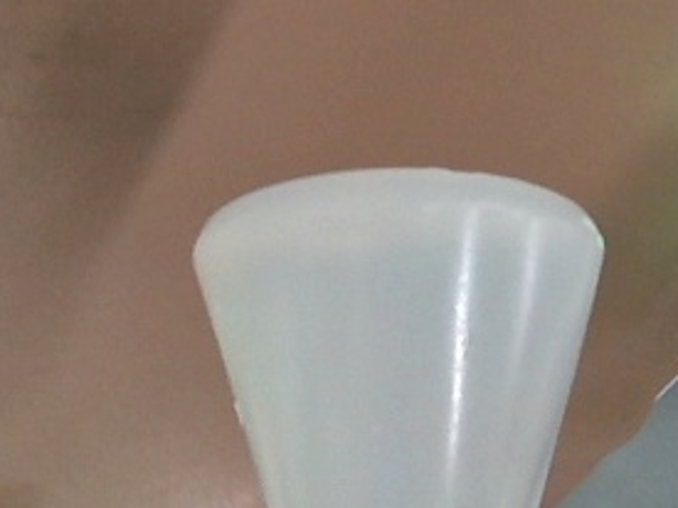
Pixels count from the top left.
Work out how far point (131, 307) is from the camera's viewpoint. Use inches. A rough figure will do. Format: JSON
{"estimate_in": 18}
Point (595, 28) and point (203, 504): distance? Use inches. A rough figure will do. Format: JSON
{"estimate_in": 16}
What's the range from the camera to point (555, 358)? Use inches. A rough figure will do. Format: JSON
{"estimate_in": 6}
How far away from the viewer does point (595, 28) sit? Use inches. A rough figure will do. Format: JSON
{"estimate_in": 18}
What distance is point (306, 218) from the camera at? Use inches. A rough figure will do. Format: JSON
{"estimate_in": 6}
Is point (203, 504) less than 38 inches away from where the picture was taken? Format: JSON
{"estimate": true}
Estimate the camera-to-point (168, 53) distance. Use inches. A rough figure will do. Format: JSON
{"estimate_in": 14}
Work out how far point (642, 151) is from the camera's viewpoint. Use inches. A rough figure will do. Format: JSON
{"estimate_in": 22}
